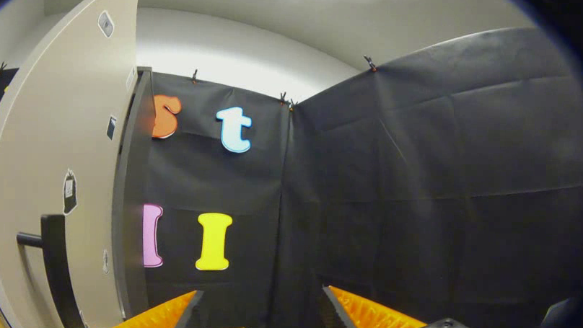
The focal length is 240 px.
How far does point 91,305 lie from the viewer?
156mm

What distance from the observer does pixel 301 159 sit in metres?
1.07

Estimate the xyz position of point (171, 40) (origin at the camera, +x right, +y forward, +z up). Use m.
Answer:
(-0.649, 1.031, 0.849)

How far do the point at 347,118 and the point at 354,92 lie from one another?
4.93 inches

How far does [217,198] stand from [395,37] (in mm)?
1884

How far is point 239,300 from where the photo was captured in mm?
926

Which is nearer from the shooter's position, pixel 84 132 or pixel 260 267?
pixel 84 132

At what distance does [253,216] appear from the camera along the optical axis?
104.4 cm

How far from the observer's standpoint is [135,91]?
373 mm

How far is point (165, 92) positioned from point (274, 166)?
2.177 ft

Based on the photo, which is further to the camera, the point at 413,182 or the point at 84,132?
the point at 413,182

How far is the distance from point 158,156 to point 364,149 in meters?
0.80

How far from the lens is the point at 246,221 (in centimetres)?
102.0

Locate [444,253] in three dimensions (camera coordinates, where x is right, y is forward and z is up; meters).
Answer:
(0.415, 0.471, -0.246)

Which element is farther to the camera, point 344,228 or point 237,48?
point 237,48

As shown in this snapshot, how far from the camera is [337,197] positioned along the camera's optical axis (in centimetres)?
84.3

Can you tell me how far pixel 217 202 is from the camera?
962 millimetres

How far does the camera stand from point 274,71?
1.36 m

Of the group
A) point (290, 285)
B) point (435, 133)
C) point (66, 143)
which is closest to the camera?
point (66, 143)

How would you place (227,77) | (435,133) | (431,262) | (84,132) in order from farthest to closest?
(227,77), (435,133), (431,262), (84,132)

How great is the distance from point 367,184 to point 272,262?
0.67 meters

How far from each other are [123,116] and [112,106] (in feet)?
0.24

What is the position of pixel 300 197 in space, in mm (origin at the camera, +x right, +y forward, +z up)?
(42, 1017, -166)
